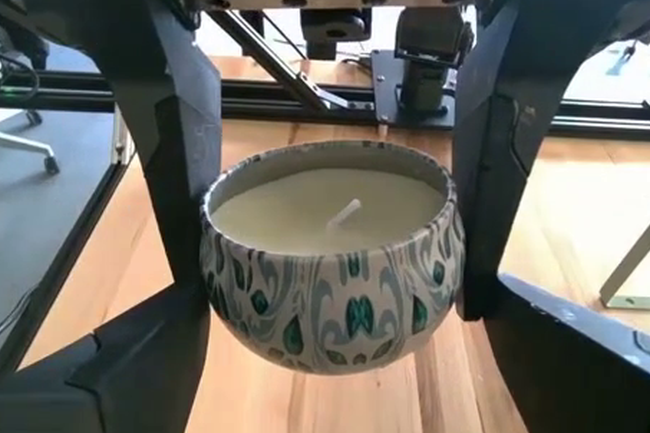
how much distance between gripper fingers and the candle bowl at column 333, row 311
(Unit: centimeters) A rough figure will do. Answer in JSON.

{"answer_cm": 2}

